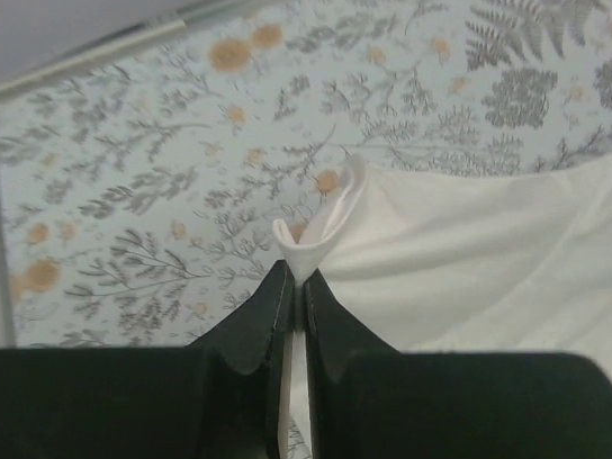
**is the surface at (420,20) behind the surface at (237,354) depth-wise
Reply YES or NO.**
YES

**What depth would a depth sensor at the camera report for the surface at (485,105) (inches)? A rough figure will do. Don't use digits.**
Fifteen inches

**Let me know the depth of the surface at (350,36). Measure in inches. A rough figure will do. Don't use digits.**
Sixteen inches

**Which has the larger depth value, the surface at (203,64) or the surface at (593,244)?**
The surface at (203,64)

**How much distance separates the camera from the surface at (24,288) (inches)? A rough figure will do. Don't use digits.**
Fourteen inches

